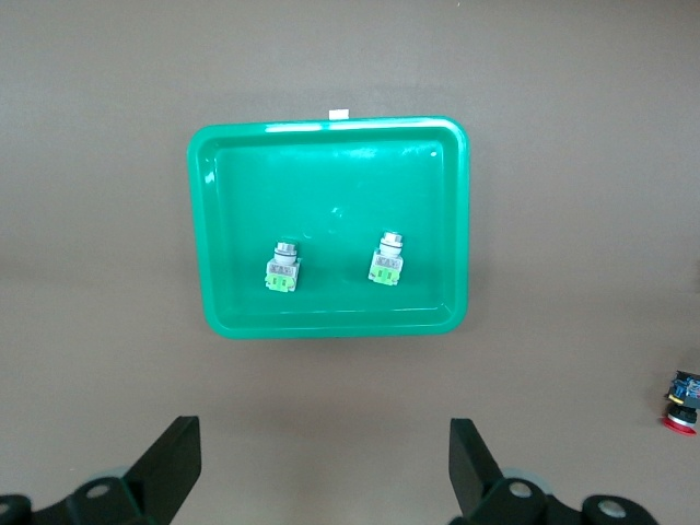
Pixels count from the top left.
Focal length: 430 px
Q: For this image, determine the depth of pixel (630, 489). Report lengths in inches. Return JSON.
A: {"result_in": 24.0}
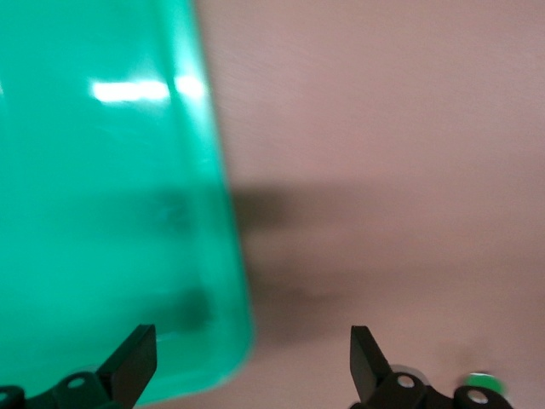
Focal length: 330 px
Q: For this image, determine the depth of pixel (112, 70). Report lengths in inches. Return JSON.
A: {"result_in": 7.3}
